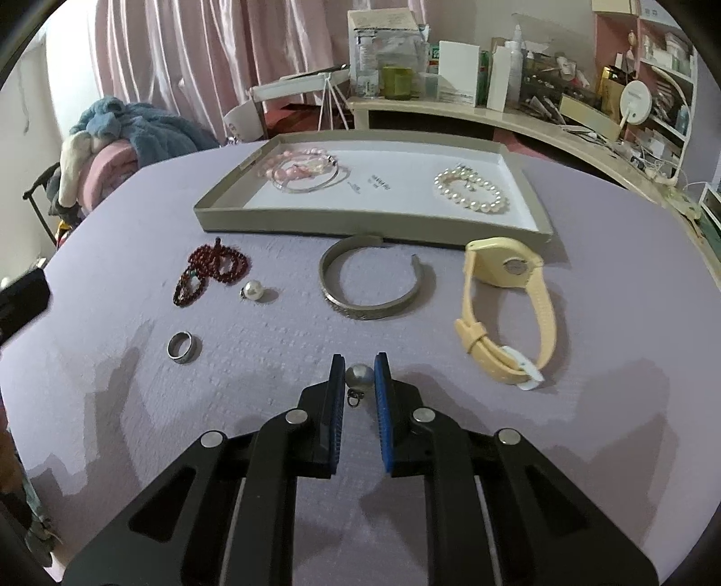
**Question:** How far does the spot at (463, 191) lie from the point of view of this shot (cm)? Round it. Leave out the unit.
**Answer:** 25

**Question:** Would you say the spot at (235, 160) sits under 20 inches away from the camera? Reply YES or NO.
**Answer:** YES

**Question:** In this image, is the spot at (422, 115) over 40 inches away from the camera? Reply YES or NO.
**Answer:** NO

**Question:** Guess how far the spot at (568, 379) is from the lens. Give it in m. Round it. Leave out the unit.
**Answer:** 0.12

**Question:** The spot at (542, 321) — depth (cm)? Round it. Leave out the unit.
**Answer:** 13

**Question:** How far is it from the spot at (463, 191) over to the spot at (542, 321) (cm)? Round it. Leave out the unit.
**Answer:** 16

